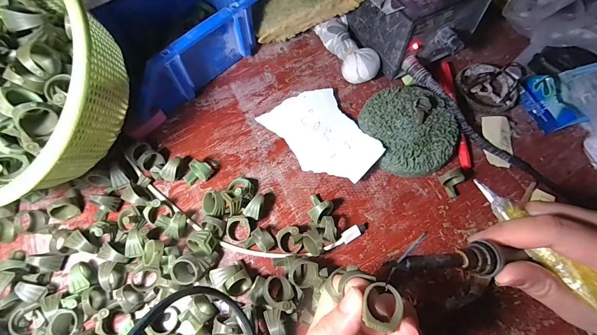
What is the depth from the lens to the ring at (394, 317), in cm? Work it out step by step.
Opposite edges: (383, 282), (383, 332)
Physical size across the line of sight ~ 2.9 cm
Apparent size = 332 - 282 = 50 px
Focal length ~ 290 px
Distance = focal length * physical size / apparent size = 290 * 2.9 / 50 = 16.8 cm
